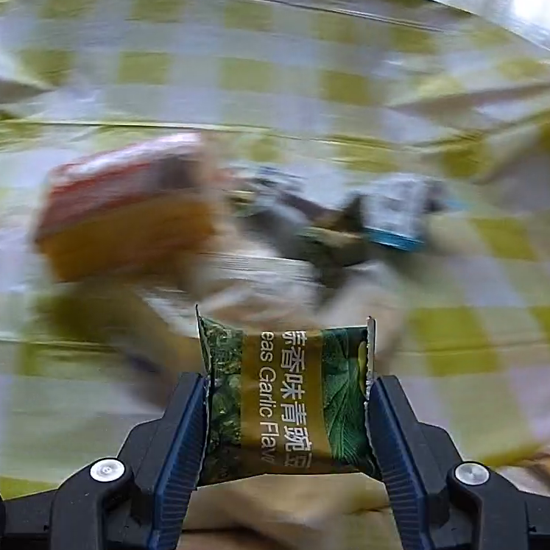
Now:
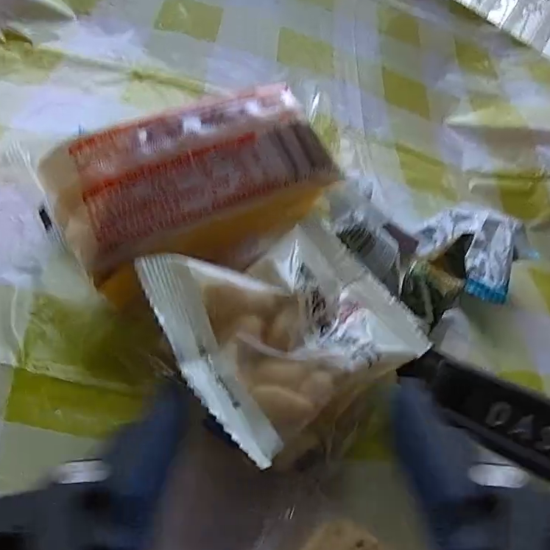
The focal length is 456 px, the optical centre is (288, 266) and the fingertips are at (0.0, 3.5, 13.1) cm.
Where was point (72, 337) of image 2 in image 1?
[62, 318]
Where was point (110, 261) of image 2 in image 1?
[85, 264]
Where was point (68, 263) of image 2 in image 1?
[58, 271]
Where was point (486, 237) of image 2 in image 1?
[402, 197]
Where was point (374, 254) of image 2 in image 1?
[277, 228]
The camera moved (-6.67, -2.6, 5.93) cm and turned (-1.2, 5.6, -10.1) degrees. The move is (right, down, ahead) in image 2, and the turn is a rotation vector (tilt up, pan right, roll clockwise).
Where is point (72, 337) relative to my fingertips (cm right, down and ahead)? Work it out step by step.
In image 1: (62, 318)
Lens distortion: too large to triangulate
Depth by eye ≈ 15.5 cm
Right of the camera ≈ -8.0 cm
Down from the camera ≈ 2.6 cm
From the fingertips = (right, down, depth) − fingertips = (-8.0, 2.6, 15.5) − (0.0, 3.5, 13.1) = (-8.0, -0.9, 2.4) cm
Is that point where the fingertips would close? no
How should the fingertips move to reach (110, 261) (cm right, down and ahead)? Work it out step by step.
In image 1: (85, 264)
Lens distortion: too large to triangulate
Depth by eye ≈ 13.8 cm
Right of the camera ≈ -5.7 cm
Down from the camera ≈ -0.2 cm
From the fingertips = (right, down, depth) − fingertips = (-5.7, -0.2, 13.8) − (0.0, 3.5, 13.1) = (-5.7, -3.7, 0.7) cm
Is that point where the fingertips would close? no
